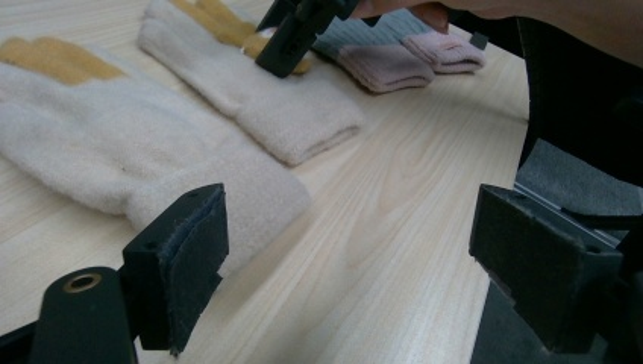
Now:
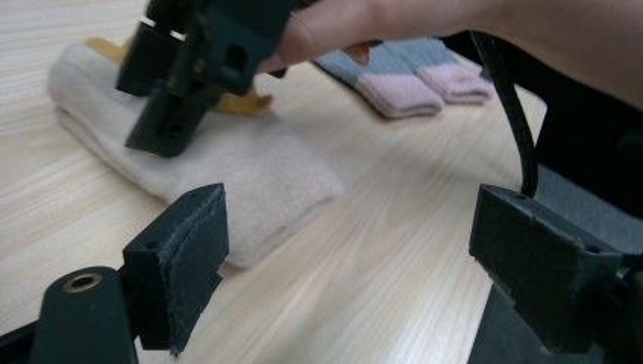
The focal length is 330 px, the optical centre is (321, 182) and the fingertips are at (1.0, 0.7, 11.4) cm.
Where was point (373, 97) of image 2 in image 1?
[357, 71]
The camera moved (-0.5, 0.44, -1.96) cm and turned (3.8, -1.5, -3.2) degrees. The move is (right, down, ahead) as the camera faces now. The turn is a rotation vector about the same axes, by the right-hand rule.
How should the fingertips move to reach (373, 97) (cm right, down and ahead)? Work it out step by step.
Match in image 1: (357, 71)
Lens distortion: small
Corrected for the turn = (357, 71) rotated by (-3.8, 1.5, 3.2) degrees = (370, 97)
Parallax in x = 370 - 373 = -3 px, too small to triangulate
Depth ≈ 28.8 cm
Right of the camera = (x - centre x) · depth / focal length = (373 - 321) · 28.8 / 330 = 4.5 cm
Down from the camera = (y - centre y) · depth / focal length = (97 - 182) · 28.8 / 330 = -7.4 cm
Offset = (right, down, depth) - fingertips = (4.5, -7.4, 28.8) - (1.0, 0.7, 11.4) = (3.5, -8.1, 17.4) cm
Between the fingers? no
